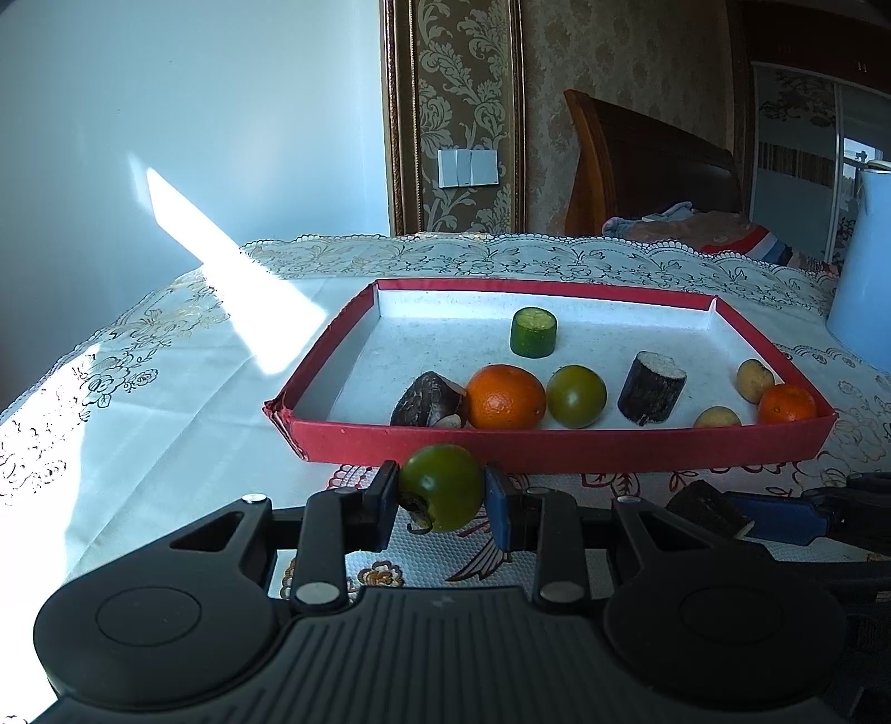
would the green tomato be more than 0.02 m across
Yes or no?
yes
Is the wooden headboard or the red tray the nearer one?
red tray
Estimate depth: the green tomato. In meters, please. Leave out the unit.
0.142
